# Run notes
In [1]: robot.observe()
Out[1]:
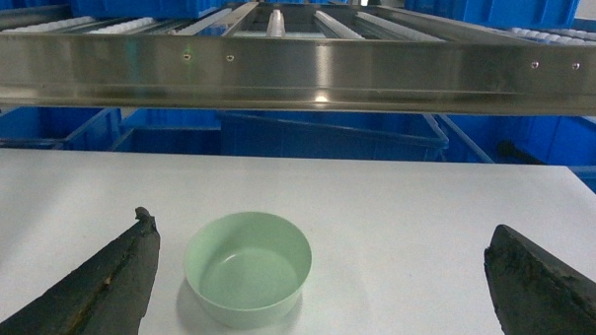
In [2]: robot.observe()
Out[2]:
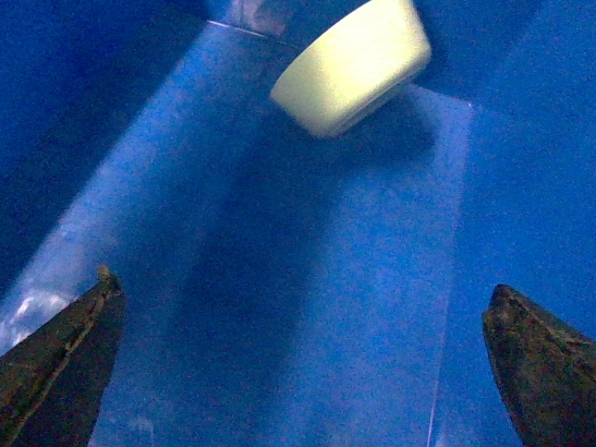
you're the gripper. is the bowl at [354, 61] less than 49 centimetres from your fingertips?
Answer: Yes
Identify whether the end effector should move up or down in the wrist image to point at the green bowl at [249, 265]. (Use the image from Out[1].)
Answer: Move the hand down.
